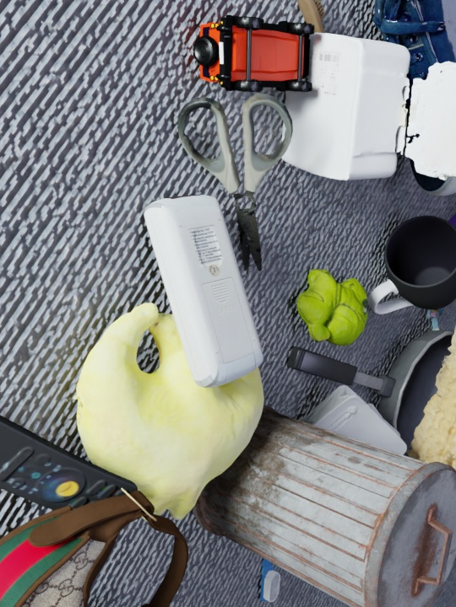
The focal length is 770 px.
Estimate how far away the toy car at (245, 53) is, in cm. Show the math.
Edge pixels: (193, 51), (310, 56)
True size ≈ 8.5 cm
Size in the image = √((310 − 193)² + (56 − 51)²) = 117 px
Depth = focal length × true size / size in the image = 770 × 8.5 / 117 = 55.9 cm
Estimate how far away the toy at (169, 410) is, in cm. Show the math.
Edge pixels: (92, 347), (235, 460)
True size ≈ 13.3 cm
Size in the image = √((235 − 92)² + (460 − 347)²) = 182 px
Depth = focal length × true size / size in the image = 770 × 13.3 / 182 = 56.3 cm
